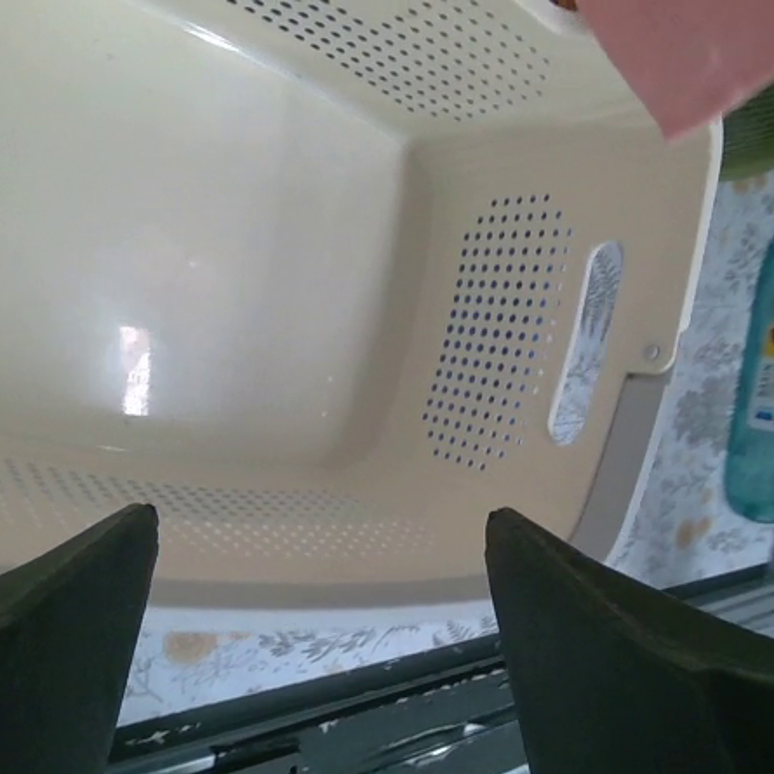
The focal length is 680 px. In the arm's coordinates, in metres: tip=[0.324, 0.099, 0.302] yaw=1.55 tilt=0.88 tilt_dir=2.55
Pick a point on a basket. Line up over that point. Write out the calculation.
Basket: pixel (120, 226)
Where the gripper would land: (59, 392)
Error right in the picture ≈ 0.037 m
Error up in the picture ≈ 0.089 m
Picture right, in the arm's axes = (cos(yaw), sin(yaw)) = (cos(1.55), sin(1.55)) = (0.021, 1.000)
Picture up, in the arm's axes = (-sin(yaw), cos(yaw)) = (-1.000, 0.021)
Move = error right × picture right + error up × picture up = 0.037 × (0.021, 1.000) + 0.089 × (-1.000, 0.021) = (-0.088, 0.039) m
Target = tip + move = (0.324, 0.099) + (-0.088, 0.039) = (0.236, 0.138) m
Length of the move = √((-0.088)² + 0.039²) = 0.096 m
Lined up before moving (within 0.02 m)? 0.096 ≥ 0.02, so no
